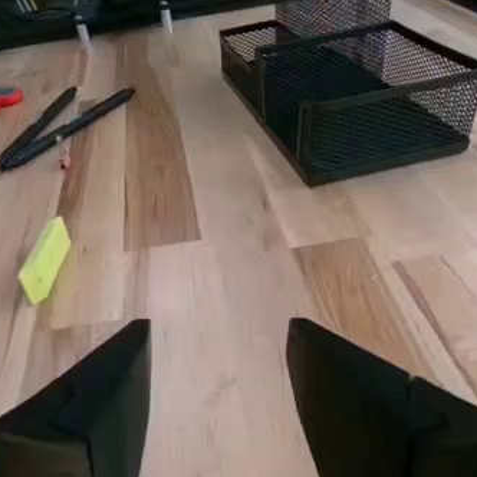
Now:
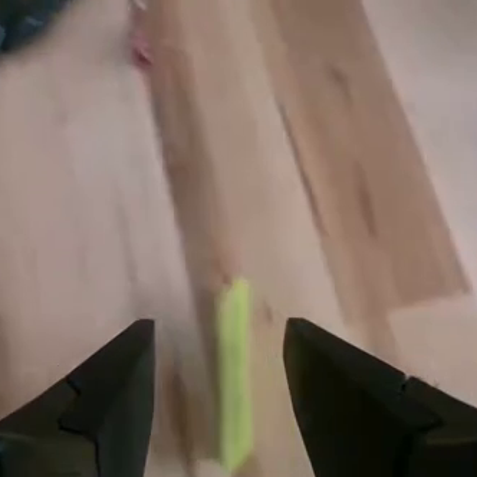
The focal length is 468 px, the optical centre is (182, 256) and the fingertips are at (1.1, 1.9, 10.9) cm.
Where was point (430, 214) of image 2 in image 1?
[189, 211]
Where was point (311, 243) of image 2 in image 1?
[119, 225]
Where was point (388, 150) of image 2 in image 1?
[175, 190]
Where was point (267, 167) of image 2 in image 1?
[109, 199]
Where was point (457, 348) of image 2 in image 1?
[184, 260]
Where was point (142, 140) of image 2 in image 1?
[53, 194]
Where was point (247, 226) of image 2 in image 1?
[89, 220]
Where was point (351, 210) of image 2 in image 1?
[146, 212]
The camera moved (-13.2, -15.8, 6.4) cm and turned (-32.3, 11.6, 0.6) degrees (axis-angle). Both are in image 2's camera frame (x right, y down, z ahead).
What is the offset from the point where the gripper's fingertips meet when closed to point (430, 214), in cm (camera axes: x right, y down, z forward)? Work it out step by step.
In image 1: (189, 211)
Lens distortion: small
Without the rotation = (189, 211) rotated by (32.3, -11.6, -0.6) degrees = (77, -112)
Shift in x = 77 - 430 = -353 px
Pixels from centre = 77 - 182 = -105 px
Depth = (focal length * move right - pixels from centre * move ahead) / shift = (468 * (-13.2) - (-105) * 6.4) / (-353) = (-6177.6 - (-672)) / (-353) = -5505.6 / (-353) = 15.6 cm
Right of the camera = (x - centre x) * depth / focal length = (430 - 182) * 15.6 / 468 = 8.3 cm
Down from the camera = (y - centre y) * depth / focal length = (214 - 256) * 15.6 / 468 = -1.4 cm
From the fingertips = (right, down, depth) - fingertips = (8.3, -1.4, 15.6) - (1.1, 1.9, 10.9) = (7.2, -3.3, 4.7) cm
Would closing now pinch that exact spot? no
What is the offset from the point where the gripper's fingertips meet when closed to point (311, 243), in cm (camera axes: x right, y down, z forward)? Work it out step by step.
In image 1: (119, 225)
Lens distortion: small
Without the rotation = (119, 225) rotated by (32.3, -11.6, -0.6) degrees = (-15, -97)
Shift in y = -97 - 243 = -340 px
Pixels from centre = -97 - 256 = -353 px
Depth = (focal length * move down - pixels from centre * move ahead) / shift = (468 * (-15.8) - (-353) * 6.4) / (-340) = (-7394.4 - (-2259.2)) / (-340) = -5135.2 / (-340) = 15.1 cm
Right of the camera = (x - centre x) * depth / focal length = (311 - 182) * 15.1 / 468 = 4.2 cm
Down from the camera = (y - centre y) * depth / focal length = (243 - 256) * 15.1 / 468 = -0.4 cm
From the fingertips = (right, down, depth) - fingertips = (4.2, -0.4, 15.1) - (1.1, 1.9, 10.9) = (3.1, -2.3, 4.2) cm
Would closing now pinch that exact spot? no
